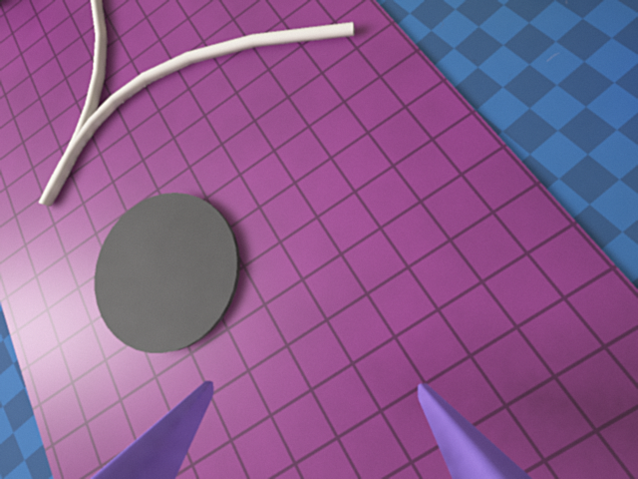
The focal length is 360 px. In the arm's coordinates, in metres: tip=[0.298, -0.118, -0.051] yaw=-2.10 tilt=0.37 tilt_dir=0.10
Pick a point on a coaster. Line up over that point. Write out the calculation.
Coaster: at (166, 272)
Spot straight below the gripper: (334, 372)
Gap right in the image ~ -0.090 m
Gap up in the image ~ 0.046 m
Image right, in the arm's axes = (cos(yaw), sin(yaw)) = (cos(-2.10), sin(-2.10)) = (-0.505, -0.863)
Image up, in the arm's axes = (-sin(yaw), cos(yaw)) = (0.863, -0.505)
Move = gap right * image right + gap up * image up = -0.090 * (-0.505, -0.863) + 0.046 * (0.863, -0.505) = (0.085, 0.054) m
Target = tip + move = (0.298, -0.118) + (0.085, 0.054) = (0.383, -0.064) m
Distance to move = sqrt(0.085**2 + 0.054**2) = 0.101 m
Lined up to begin with (within 0.02 m)? 0.101 >= 0.02, so no
